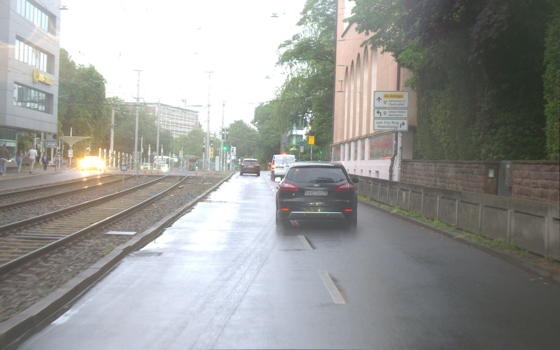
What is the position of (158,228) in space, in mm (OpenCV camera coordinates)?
(-2284, 1081, 19103)

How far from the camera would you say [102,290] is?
11.1 m

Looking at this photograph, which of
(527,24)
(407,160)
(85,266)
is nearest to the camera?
(85,266)

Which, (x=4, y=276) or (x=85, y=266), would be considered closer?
(x=4, y=276)

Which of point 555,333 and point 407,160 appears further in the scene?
point 407,160

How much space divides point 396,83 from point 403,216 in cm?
2216

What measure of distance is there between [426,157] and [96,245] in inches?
1117

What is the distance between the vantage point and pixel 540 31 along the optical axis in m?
26.6

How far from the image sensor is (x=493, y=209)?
1794 centimetres

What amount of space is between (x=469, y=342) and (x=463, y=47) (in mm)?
23902

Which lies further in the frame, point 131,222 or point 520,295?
point 131,222

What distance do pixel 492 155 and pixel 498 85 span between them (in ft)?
6.72

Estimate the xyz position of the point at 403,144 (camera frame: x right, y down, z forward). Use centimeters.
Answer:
(563, -121, 4491)

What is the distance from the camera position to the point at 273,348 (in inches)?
318

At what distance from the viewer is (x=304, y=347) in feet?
25.9

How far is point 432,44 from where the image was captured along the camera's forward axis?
2940 cm

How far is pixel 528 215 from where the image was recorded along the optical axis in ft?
51.5

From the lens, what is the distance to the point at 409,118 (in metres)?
40.8

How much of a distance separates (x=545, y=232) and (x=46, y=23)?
200 feet

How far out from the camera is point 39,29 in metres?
69.0

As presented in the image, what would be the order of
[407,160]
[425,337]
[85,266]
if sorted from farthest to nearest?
[407,160] > [85,266] > [425,337]

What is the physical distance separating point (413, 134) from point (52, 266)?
30461 mm

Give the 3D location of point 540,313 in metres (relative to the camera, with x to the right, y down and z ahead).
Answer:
(2.67, 1.44, 10.14)
